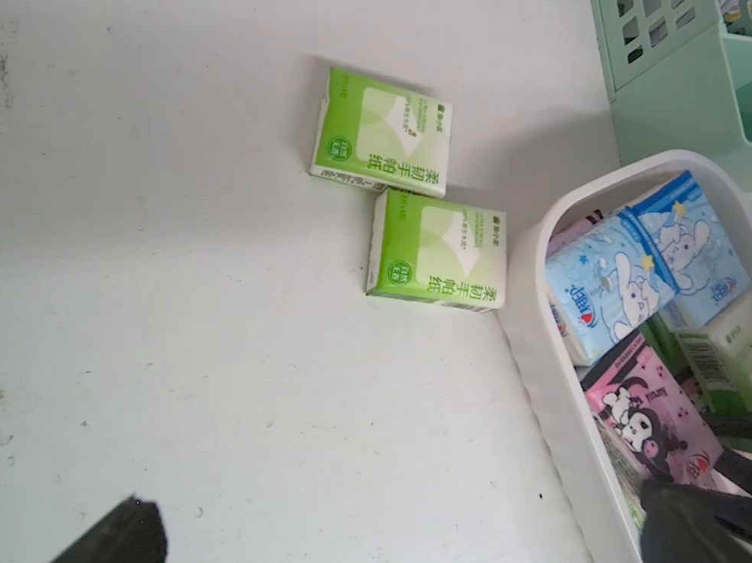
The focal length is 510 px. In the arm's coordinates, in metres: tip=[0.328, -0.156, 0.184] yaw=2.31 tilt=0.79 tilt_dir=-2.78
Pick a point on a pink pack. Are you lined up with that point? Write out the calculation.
Pink pack: at (640, 403)
Where the gripper would land if lowered vertically: (281, 426)
Offset right in the picture ≈ 0.181 m
Offset up in the picture ≈ 0.010 m
Picture right, in the arm's axes = (cos(yaw), sin(yaw)) = (cos(2.31), sin(2.31)) = (-0.674, 0.739)
Picture up, in the arm's axes = (-sin(yaw), cos(yaw)) = (-0.739, -0.674)
Move = offset right × picture right + offset up × picture up = 0.181 × (-0.674, 0.739) + 0.010 × (-0.739, -0.674) = (-0.129, 0.127) m
Goal = tip + move = (0.328, -0.156) + (-0.129, 0.127) = (0.199, -0.029) m
Length of the move = √((-0.129)² + 0.127²) = 0.181 m
Lined up (within 0.02 m)? 0.181 ≥ 0.02, so no
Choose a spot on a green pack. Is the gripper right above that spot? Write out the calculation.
Green pack: at (438, 245)
Where the gripper would land if lowered vertically: (281, 426)
Offset right in the picture ≈ 0.073 m
Offset up in the picture ≈ 0.086 m
Picture right, in the arm's axes = (cos(yaw), sin(yaw)) = (cos(2.31), sin(2.31)) = (-0.674, 0.739)
Picture up, in the arm's axes = (-sin(yaw), cos(yaw)) = (-0.739, -0.674)
Move = offset right × picture right + offset up × picture up = 0.073 × (-0.674, 0.739) + 0.086 × (-0.739, -0.674) = (-0.113, -0.004) m
Goal = tip + move = (0.328, -0.156) + (-0.113, -0.004) = (0.215, -0.160) m
Length of the move = √((-0.113)² + (-0.004)²) = 0.113 m
Lined up (within 0.02 m)? 0.113 ≥ 0.02, so no
